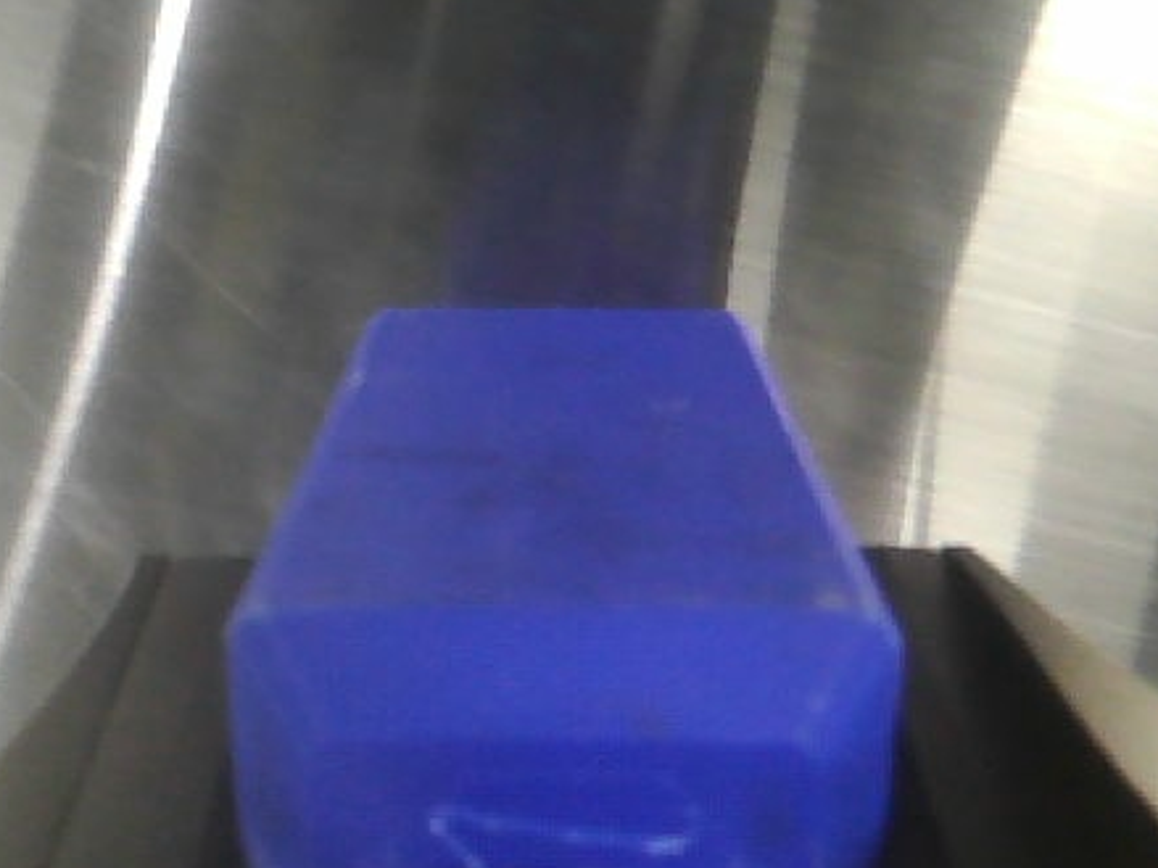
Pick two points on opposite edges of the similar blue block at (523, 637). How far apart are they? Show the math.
Actual span ~ 3.8 cm
Edges: (230, 637), (898, 637)
Span in the image = 898 - 230 = 668 px
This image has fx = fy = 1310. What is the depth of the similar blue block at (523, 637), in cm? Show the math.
Depth = focal length * actual span / span in the image = 1310 * 3.8 / 668 = 7.5 cm
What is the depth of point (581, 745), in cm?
7.4
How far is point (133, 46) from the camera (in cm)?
18.2
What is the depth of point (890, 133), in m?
0.18
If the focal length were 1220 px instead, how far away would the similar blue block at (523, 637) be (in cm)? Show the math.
Depth = focal length * actual span / span in the image = 1220 * 3.8 / 668 = 6.9 cm
